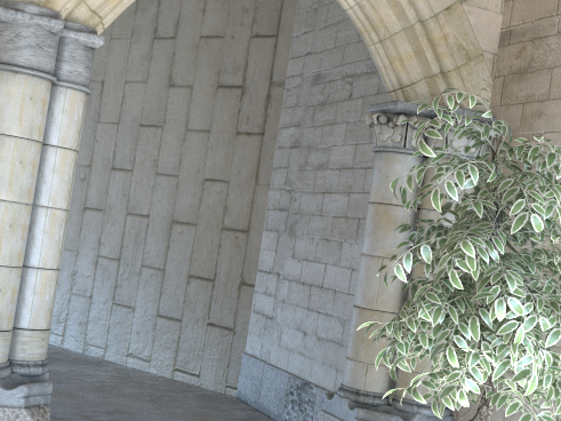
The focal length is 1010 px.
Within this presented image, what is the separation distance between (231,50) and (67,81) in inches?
133

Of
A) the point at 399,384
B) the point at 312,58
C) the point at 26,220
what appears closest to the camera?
the point at 26,220

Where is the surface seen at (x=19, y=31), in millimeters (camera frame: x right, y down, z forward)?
(-931, -639, 3619)

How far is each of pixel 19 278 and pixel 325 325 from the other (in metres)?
2.30

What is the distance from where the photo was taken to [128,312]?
748 cm

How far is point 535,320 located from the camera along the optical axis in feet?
9.42

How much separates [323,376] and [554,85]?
2262mm

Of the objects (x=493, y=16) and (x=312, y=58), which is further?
(x=312, y=58)

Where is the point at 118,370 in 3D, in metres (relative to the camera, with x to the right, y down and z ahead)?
(-1.14, 1.12, 7.16)

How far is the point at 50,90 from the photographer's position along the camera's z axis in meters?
3.83

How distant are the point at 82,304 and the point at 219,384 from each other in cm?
155

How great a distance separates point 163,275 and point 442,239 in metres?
4.43

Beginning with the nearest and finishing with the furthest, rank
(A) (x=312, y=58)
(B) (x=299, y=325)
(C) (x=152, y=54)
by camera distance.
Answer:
(B) (x=299, y=325)
(A) (x=312, y=58)
(C) (x=152, y=54)

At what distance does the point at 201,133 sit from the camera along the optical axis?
7.22 meters

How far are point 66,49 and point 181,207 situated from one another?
3476mm

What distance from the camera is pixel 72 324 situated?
7859 mm

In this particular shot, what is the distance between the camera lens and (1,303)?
3.64 meters

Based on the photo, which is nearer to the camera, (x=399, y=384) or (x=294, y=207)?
(x=399, y=384)

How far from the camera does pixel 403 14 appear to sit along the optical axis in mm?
4359

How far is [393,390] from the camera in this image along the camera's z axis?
314 centimetres

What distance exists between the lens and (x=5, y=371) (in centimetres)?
367

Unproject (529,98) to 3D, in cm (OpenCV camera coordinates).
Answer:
(103, -46, 416)

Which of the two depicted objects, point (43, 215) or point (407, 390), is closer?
point (407, 390)
